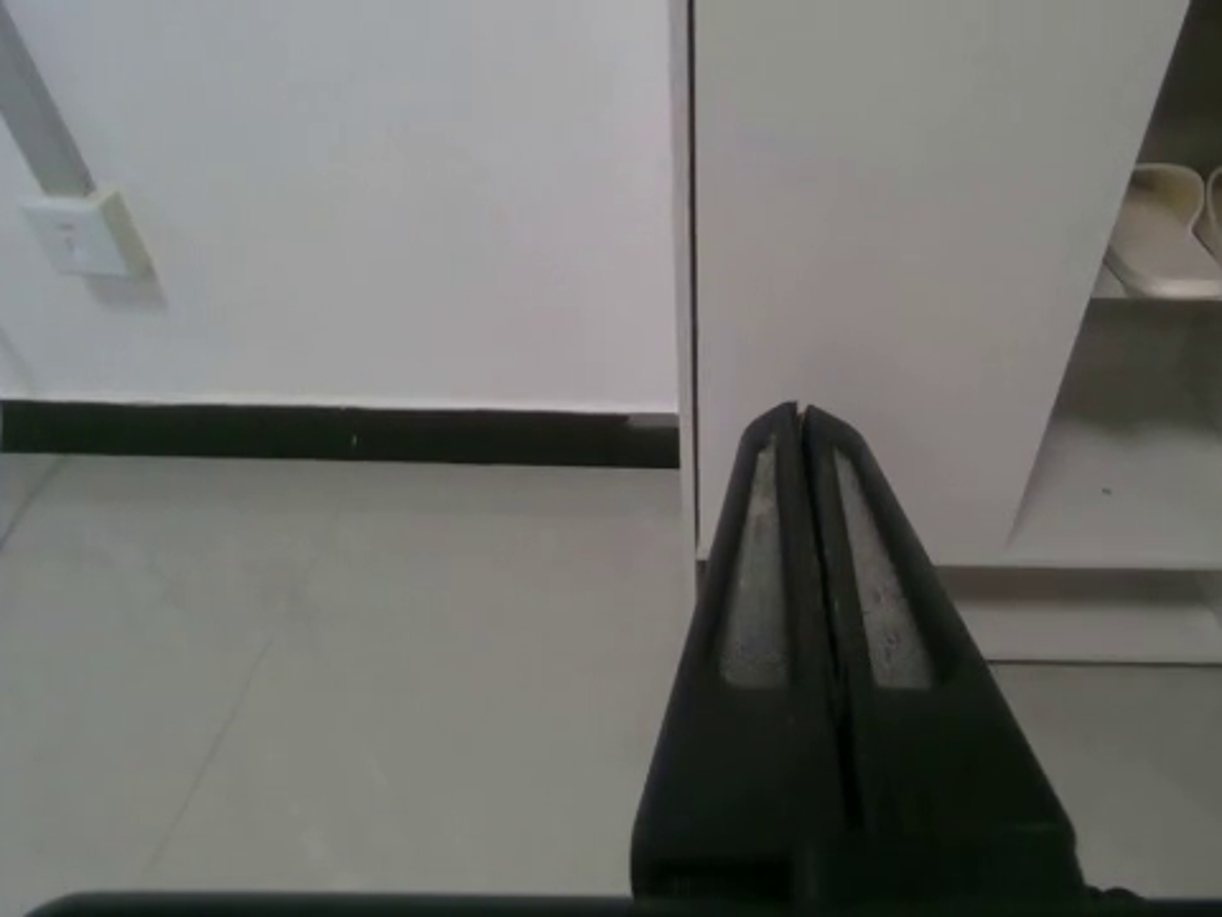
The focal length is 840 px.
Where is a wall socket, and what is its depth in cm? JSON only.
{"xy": [77, 235], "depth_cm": 74.0}
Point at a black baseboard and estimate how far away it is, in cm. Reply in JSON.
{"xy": [304, 436], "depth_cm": 90.2}
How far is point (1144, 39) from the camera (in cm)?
41.1
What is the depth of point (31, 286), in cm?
80.0
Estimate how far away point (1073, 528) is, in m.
0.695
